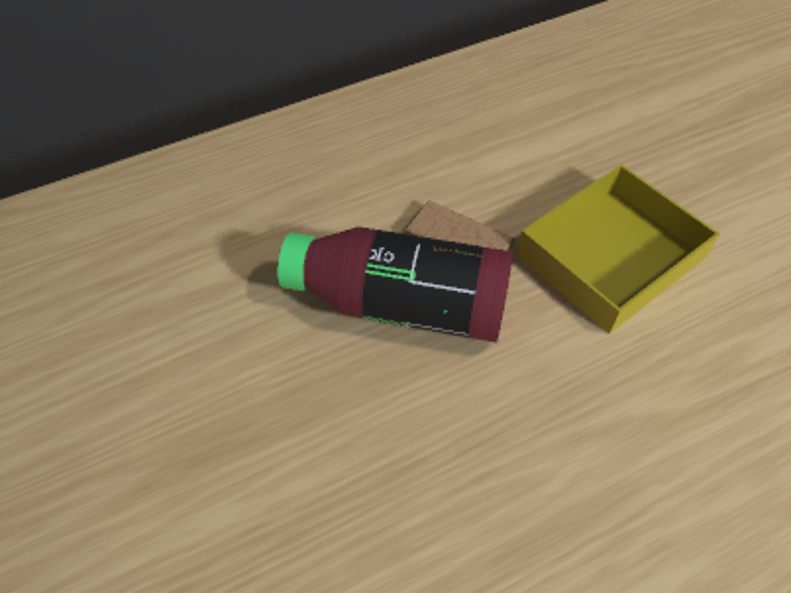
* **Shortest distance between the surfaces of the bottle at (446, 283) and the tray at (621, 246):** 22 mm
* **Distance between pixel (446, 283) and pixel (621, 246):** 130 mm
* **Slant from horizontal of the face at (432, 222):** 0 deg
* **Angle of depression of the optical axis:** 54 deg
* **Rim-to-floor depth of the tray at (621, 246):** 20 mm
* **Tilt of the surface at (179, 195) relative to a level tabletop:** 0 deg
